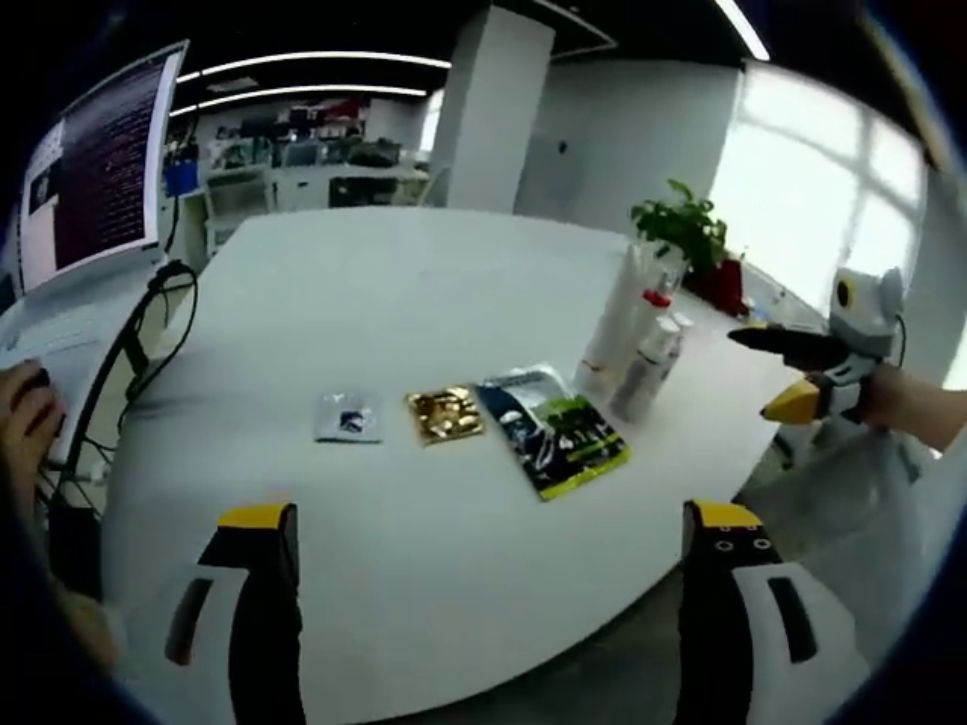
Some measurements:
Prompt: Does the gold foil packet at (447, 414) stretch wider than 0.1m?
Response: no

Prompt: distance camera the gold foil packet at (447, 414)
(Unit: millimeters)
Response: 307

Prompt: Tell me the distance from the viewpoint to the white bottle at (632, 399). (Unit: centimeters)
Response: 33.6

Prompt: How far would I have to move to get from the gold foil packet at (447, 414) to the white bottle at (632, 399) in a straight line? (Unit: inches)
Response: 8.0

